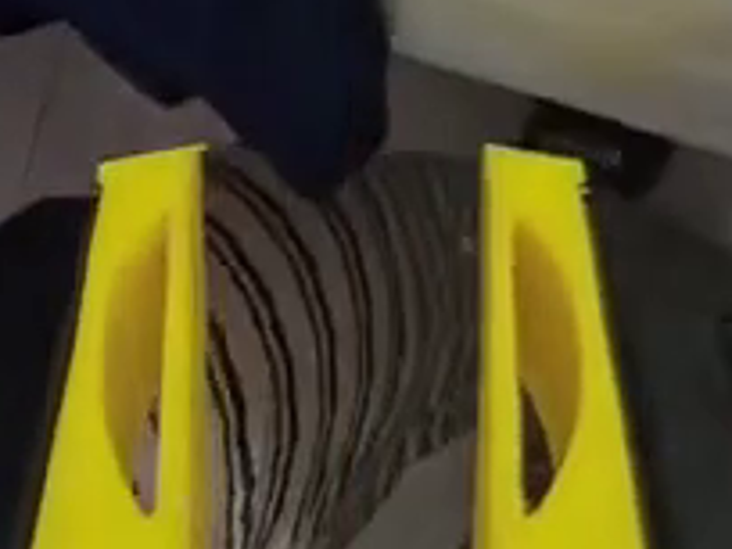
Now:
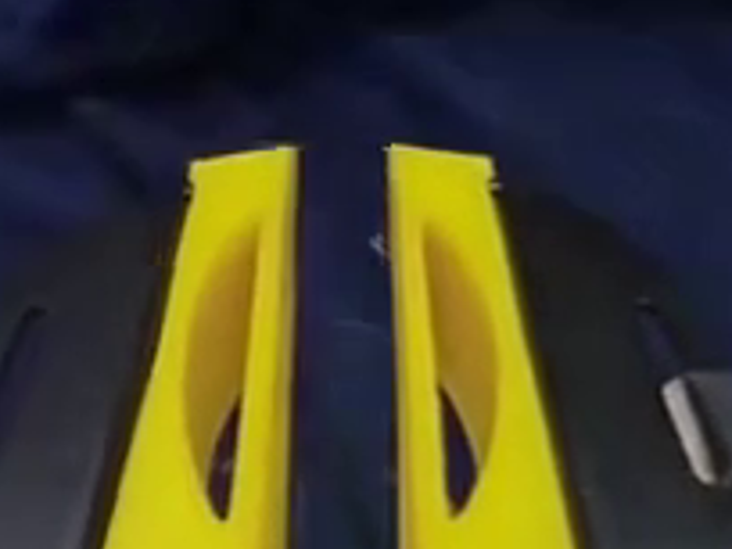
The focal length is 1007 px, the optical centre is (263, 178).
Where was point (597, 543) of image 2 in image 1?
on the gripper
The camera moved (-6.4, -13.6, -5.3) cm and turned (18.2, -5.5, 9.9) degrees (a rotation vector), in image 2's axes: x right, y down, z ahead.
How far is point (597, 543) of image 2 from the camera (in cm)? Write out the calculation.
In image 1: it moves with the camera, so can't triangulate
Depth ≈ 7.2 cm
